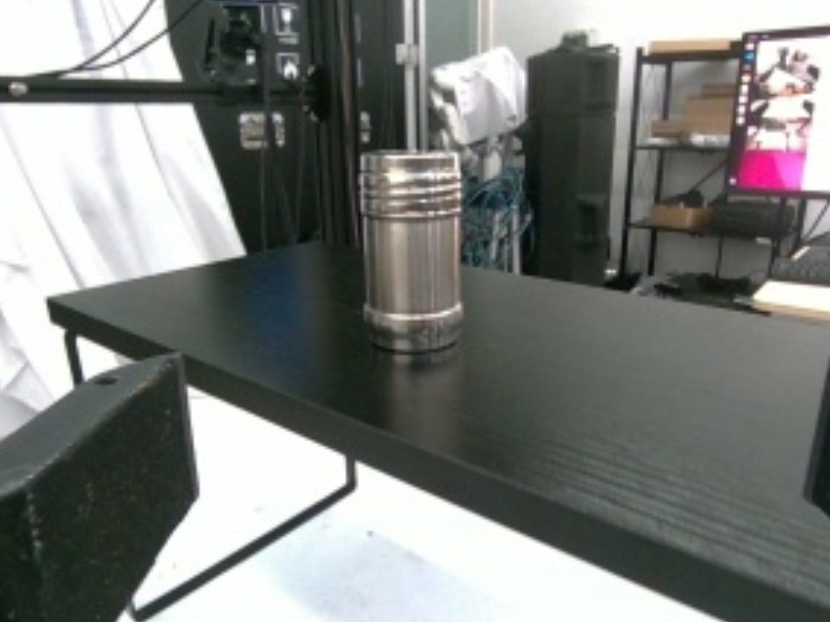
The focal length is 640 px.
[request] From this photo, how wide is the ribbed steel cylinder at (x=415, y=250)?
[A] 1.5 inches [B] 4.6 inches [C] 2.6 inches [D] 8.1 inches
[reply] A
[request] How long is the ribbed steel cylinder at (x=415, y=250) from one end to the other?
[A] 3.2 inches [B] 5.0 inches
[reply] A
